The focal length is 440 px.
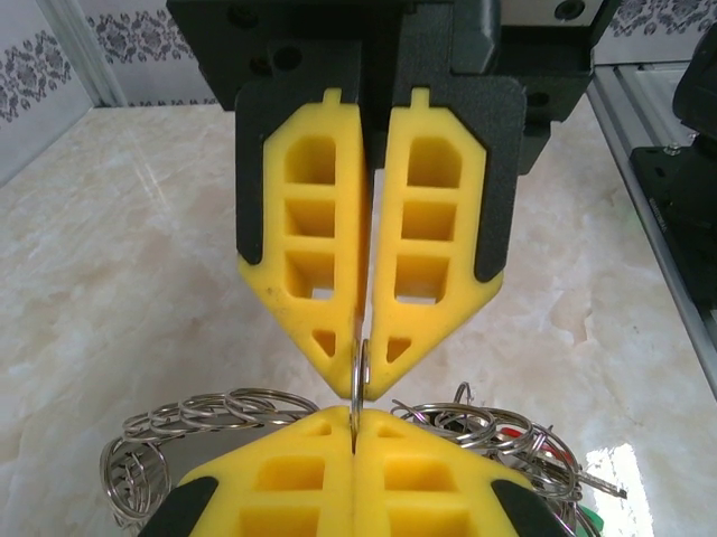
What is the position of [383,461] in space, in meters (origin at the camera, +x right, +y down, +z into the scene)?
(0.005, 0.030, 0.070)

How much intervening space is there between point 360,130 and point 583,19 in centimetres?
6.1

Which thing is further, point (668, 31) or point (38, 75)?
point (38, 75)

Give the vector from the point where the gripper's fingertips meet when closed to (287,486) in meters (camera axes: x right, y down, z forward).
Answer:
(-0.012, 0.002, -0.020)

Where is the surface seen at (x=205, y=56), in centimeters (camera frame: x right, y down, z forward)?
(-3.5, -5.2, 10.6)

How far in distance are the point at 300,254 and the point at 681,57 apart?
27.18 inches

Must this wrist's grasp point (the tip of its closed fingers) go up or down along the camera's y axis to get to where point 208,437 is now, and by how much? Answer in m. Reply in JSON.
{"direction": "down", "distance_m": 0.070}

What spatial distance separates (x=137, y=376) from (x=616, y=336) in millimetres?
345

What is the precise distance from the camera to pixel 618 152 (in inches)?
17.58

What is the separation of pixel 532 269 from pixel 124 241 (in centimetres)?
38.2

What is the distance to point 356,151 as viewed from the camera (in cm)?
9.0

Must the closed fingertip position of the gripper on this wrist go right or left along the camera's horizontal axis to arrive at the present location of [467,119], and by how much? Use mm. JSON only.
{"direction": "right", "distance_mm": 22}

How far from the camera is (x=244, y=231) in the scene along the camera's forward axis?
9.4 centimetres

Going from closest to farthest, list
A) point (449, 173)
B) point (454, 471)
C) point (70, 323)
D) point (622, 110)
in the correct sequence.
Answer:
1. point (454, 471)
2. point (449, 173)
3. point (70, 323)
4. point (622, 110)

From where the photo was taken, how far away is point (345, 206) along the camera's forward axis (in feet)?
0.298

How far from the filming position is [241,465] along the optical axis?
0.223 feet

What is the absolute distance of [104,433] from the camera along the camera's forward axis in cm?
29.6

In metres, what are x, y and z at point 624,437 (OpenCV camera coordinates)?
(0.160, 0.097, 0.256)

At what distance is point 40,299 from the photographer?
394 mm

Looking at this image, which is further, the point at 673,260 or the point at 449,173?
the point at 673,260

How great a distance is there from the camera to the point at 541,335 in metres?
0.310

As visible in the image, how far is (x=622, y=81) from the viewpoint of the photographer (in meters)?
0.547

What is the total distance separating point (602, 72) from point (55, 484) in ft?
2.340

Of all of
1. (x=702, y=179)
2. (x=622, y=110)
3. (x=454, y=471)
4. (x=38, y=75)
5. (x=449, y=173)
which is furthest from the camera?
(x=38, y=75)

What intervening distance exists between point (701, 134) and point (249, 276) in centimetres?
37.9

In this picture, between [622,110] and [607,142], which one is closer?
[607,142]

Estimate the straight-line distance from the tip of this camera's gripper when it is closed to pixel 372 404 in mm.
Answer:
202
